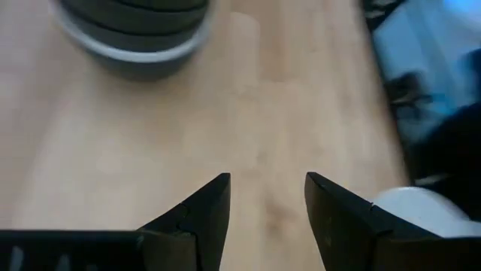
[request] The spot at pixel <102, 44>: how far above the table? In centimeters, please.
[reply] 8.1 centimetres.
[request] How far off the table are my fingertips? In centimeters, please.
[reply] 17.9 centimetres.
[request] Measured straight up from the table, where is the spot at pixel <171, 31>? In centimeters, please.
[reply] 9.9 centimetres.
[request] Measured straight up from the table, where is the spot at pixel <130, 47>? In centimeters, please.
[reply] 8.4 centimetres.
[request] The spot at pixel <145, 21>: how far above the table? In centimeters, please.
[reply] 11.2 centimetres.
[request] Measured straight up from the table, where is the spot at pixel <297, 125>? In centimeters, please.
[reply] 0.0 centimetres.
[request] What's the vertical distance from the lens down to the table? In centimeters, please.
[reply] 28.0 centimetres.
